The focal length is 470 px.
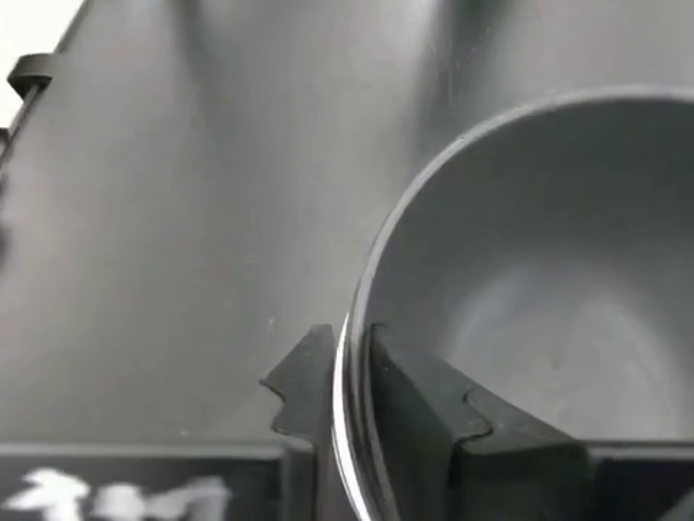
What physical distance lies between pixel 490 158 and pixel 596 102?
0.03 metres

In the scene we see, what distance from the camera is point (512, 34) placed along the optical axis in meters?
0.38

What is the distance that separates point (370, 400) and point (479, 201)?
0.07 m

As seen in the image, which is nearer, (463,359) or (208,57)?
(463,359)

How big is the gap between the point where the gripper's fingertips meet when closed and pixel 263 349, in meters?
0.16

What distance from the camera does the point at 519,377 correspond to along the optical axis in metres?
0.15

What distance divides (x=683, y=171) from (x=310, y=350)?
11.2 cm

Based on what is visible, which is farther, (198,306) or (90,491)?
(198,306)

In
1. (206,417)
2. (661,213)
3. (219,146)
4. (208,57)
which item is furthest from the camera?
(208,57)

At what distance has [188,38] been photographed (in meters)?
0.37

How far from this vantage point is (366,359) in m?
0.10

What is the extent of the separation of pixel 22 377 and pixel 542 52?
16.50 inches

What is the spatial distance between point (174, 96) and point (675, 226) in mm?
324

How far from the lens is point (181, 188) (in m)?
0.31

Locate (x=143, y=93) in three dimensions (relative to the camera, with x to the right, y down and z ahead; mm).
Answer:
(-155, -128, 347)

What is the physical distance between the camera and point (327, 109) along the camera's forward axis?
0.34 metres

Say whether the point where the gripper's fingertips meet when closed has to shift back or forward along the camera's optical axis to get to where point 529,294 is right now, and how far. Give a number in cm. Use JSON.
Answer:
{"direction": "forward", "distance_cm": 4.3}

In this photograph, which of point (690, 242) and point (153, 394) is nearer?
point (690, 242)

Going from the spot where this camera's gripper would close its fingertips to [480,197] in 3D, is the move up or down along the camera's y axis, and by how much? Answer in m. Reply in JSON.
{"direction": "up", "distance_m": 0.036}

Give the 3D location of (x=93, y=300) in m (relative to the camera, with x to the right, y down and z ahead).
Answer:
(-0.154, 0.024, 0.272)

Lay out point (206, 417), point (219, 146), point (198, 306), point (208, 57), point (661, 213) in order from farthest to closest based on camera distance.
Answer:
point (208, 57), point (219, 146), point (198, 306), point (206, 417), point (661, 213)

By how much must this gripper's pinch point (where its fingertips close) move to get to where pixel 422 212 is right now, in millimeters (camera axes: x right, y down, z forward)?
(18, -31, 8)

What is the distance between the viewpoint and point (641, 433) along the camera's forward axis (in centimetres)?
14.2

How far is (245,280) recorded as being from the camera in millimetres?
281

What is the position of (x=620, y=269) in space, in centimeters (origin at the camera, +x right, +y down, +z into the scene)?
(8.3, 0.3, 15.1)

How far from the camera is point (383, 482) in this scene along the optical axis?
8.9cm

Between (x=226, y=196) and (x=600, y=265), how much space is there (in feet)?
0.74
